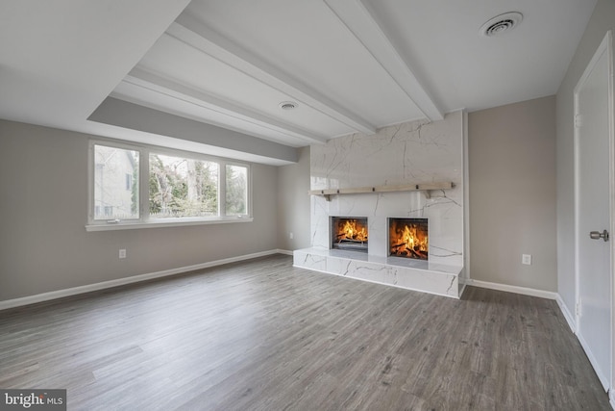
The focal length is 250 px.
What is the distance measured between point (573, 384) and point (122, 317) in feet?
12.5

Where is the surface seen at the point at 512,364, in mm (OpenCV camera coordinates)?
(1495, 1155, 1844)

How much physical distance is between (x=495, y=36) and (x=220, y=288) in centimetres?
401

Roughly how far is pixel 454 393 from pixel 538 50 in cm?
284

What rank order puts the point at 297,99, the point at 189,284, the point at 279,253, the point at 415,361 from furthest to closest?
the point at 279,253
the point at 189,284
the point at 297,99
the point at 415,361

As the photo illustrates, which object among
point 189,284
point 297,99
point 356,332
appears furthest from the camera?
point 189,284

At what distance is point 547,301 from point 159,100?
17.2 feet

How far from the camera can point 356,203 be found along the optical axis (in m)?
4.61

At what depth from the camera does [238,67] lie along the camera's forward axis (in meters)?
2.35

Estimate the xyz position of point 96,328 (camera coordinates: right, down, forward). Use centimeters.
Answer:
(-201, 117, 241)

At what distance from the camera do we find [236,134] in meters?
4.39

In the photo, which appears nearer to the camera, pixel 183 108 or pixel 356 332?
pixel 356 332

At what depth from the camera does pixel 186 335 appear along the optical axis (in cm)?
228

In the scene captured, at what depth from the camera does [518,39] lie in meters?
2.08

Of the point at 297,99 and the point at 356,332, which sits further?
the point at 297,99

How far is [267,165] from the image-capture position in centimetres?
597

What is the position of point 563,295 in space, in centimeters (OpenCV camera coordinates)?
(279, 97, 275)

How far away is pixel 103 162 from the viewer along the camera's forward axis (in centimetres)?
362

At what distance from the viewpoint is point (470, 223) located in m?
3.63

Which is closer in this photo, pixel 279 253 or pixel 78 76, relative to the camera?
pixel 78 76

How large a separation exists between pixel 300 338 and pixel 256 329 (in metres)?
0.44

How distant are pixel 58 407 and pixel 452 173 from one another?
444 cm

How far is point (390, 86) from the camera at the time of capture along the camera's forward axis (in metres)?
2.84
